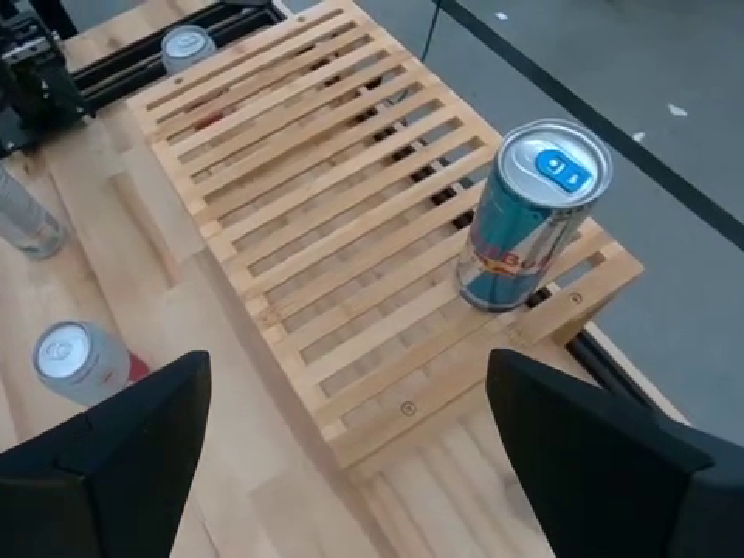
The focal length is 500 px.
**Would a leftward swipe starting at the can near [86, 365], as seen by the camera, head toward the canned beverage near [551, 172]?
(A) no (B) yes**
A

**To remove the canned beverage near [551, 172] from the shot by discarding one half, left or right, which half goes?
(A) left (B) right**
B

